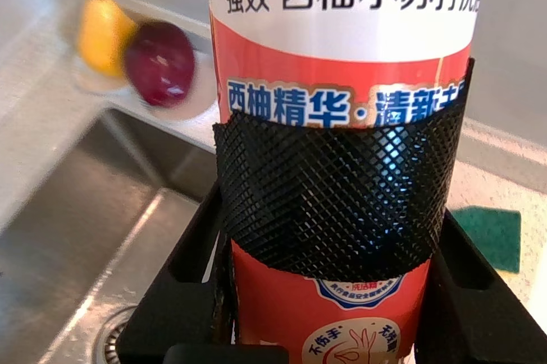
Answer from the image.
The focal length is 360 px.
> The gripper's maximum opening is 5 cm. Is the red apple too wide to go between the fingers? Answer yes or no.
Yes
> Right or left: which way would the red apple need to move to be horizontally centred in the frame?
right
> In the wrist camera's frame, what's the left/right, up/down and forward/back translation from the red apple at pixel (159, 60) to the yellow fruit at pixel (106, 24)? In cm, please.
6.1 left; 4.4 up; 1.3 forward
